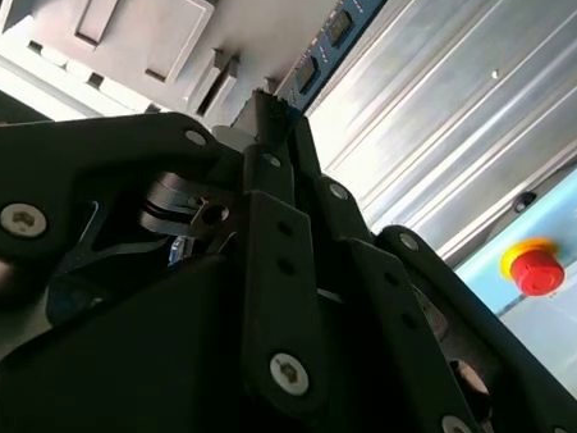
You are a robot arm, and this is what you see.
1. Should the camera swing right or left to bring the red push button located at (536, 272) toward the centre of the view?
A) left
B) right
B
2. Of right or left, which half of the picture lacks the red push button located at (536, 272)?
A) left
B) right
A
